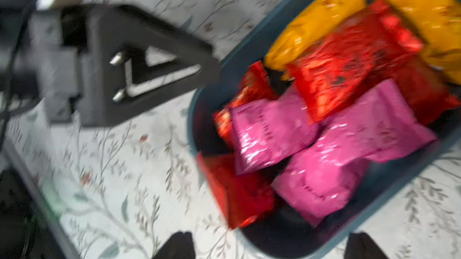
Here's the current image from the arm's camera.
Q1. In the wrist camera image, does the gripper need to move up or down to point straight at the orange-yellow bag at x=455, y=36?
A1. Up.

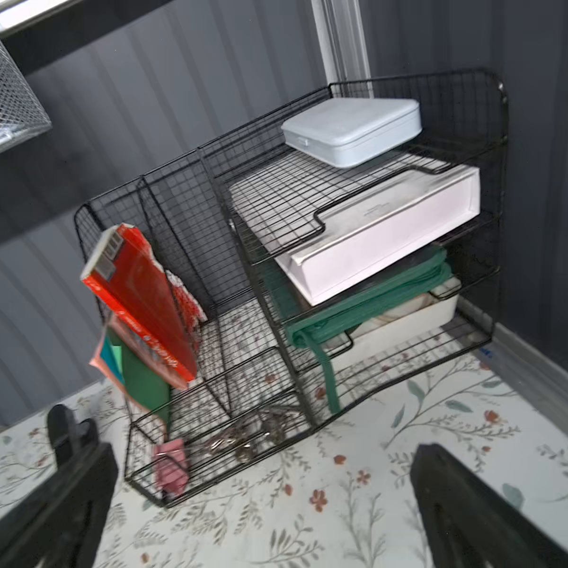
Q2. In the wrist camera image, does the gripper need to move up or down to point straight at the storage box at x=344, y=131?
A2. Up.

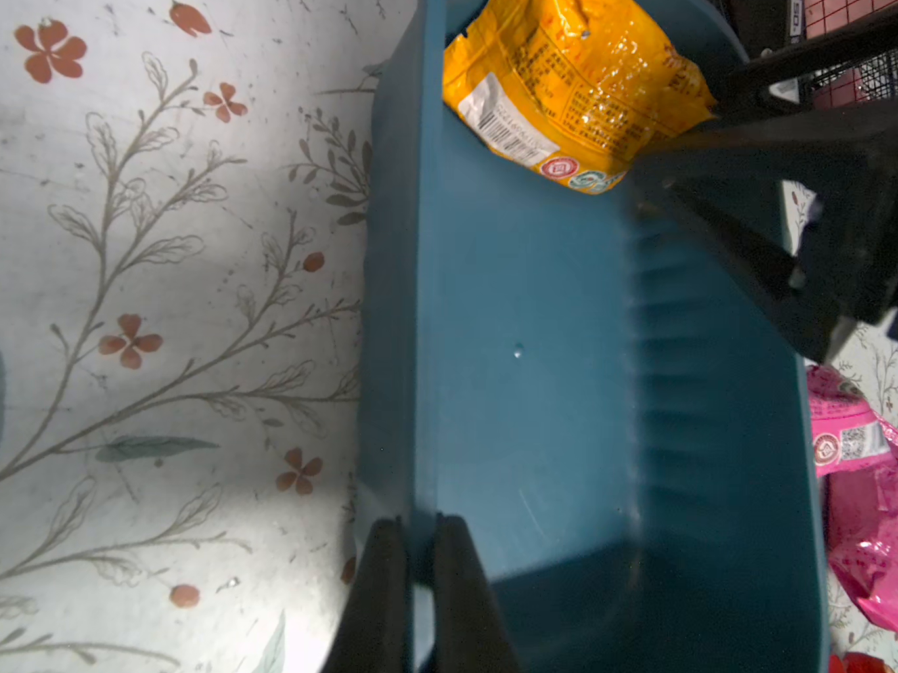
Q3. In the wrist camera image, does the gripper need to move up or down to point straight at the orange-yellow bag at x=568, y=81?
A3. Up.

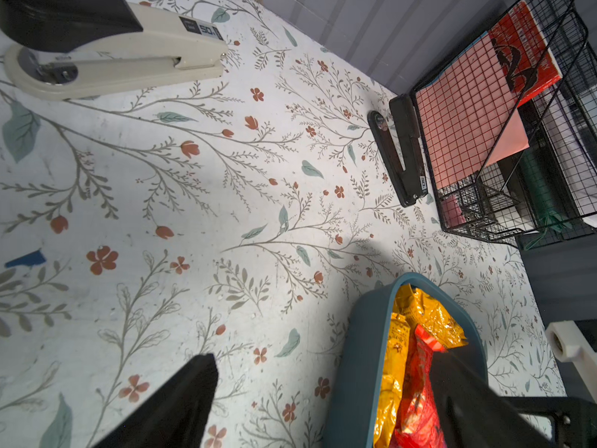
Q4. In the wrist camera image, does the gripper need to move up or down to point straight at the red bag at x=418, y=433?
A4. Down.

